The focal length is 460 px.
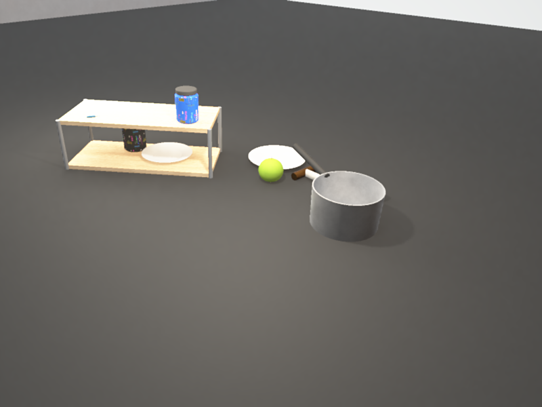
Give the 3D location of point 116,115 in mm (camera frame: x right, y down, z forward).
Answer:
(-509, -290, 1510)

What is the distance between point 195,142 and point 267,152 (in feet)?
0.979

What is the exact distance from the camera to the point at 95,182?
4.782ft

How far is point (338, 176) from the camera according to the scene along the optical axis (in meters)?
1.346

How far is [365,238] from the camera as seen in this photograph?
1239 mm

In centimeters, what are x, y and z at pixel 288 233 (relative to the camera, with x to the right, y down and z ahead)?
(4.7, 8.3, 125.1)

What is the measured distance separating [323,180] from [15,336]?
85.0 centimetres

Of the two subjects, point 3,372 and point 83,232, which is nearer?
point 3,372

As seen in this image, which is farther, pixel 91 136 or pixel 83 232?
pixel 91 136

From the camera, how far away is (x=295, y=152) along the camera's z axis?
1693mm

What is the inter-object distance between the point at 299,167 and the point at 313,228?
1.301 feet

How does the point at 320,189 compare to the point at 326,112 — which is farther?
the point at 326,112

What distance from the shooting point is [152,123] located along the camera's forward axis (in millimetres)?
1459

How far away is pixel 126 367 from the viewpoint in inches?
33.20

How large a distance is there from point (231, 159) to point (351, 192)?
499 mm

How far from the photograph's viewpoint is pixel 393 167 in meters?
1.652

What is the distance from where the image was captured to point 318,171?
1345 millimetres
